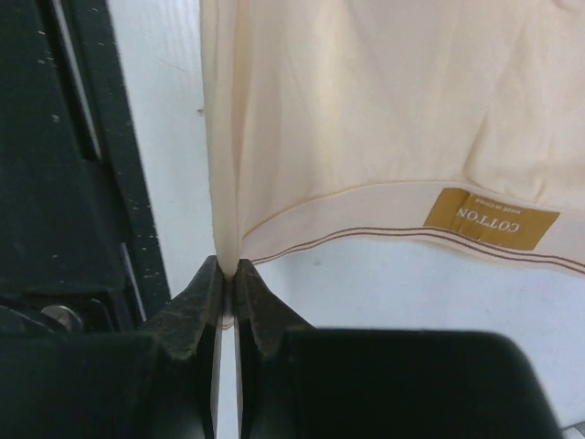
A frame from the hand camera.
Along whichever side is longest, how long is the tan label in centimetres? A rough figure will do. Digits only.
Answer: 6
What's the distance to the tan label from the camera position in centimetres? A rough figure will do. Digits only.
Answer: 20
